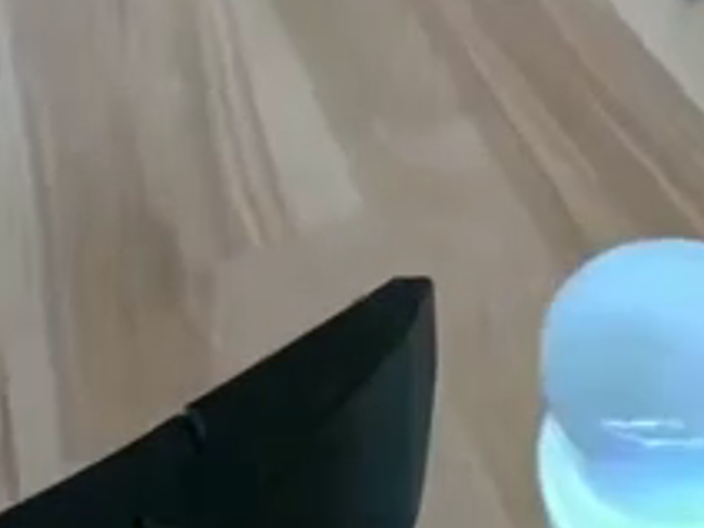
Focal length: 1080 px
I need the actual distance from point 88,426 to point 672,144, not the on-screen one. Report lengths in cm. It's about 14.8 cm.
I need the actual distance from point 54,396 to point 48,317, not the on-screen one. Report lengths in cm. It's about 2.4 cm.
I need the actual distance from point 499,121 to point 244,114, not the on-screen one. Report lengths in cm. It's about 7.2 cm.
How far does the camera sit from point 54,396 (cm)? That's 25.8 cm.
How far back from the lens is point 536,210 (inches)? Roughly 10.1 in.
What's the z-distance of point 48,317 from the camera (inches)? Roughly 10.8 in from the viewpoint.
